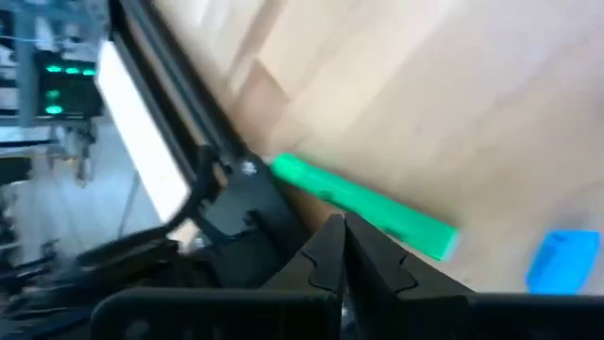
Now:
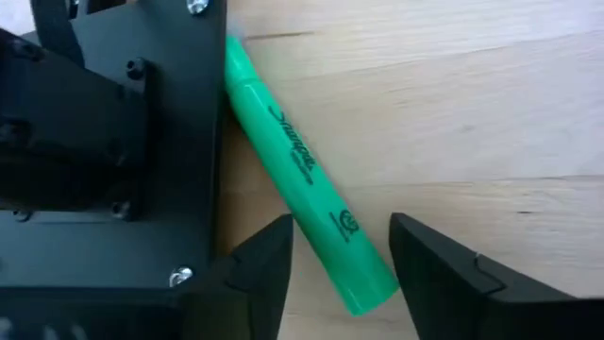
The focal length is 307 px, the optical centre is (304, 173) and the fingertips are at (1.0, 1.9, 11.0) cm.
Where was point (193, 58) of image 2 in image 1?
[266, 195]
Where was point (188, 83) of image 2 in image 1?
[272, 209]
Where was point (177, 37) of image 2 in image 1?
[253, 190]
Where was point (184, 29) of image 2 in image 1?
[253, 184]
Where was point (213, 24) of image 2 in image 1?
[264, 174]
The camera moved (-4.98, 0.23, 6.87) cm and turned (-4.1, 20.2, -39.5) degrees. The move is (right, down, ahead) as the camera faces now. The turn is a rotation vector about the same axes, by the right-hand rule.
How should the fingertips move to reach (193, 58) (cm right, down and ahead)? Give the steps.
In image 1: (266, 195)
Lens distortion: small
Corrected for the turn = (266, 195) rotated by (4.1, -20.2, 39.5) degrees = (157, 104)
Parallax in y = 104 − 58 = 46 px
Pixels from centre = 104 − 173 = -69 px
Depth = (focal length × move down − pixels from centre × move ahead) / parallax = (307 × 0.23 − (-69) × 6.87) / 46 = (70.61 − (-474.03)) / 46 = 544.64 / 46 = 11.8 cm
Right of the camera = (x − centre x) × depth / focal length = (193 − 304) × 11.8 / 307 = -4.3 cm
Down from the camera = (y − centre y) × depth / focal length = (58 − 173) × 11.8 / 307 = -4.4 cm
Offset = (right, down, depth) − fingertips = (-4.3, -4.4, 11.8) − (1.0, 1.9, 11.0) = (-5.3, -6.3, 0.8) cm
Would closing now pinch that exact spot? no
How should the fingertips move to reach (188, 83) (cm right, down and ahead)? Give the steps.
In image 1: (272, 209)
Lens distortion: small
Corrected for the turn = (272, 209) rotated by (4.1, -20.2, 39.5) degrees = (152, 121)
Parallax in y = 121 − 83 = 38 px
Pixels from centre = 121 − 173 = -52 px
Depth = (focal length × move down − pixels from centre × move ahead) / parallax = (307 × 0.23 − (-52) × 6.87) / 38 = (70.61 − (-357.24)) / 38 = 427.85 / 38 = 11.3 cm
Right of the camera = (x − centre x) × depth / focal length = (188 − 304) × 11.3 / 307 = -4.3 cm
Down from the camera = (y − centre y) × depth / focal length = (83 − 173) × 11.3 / 307 = -3.3 cm
Offset = (right, down, depth) − fingertips = (-4.3, -3.3, 11.3) − (1.0, 1.9, 11.0) = (-5.3, -5.2, 0.3) cm
Would closing now pinch that exact spot? no
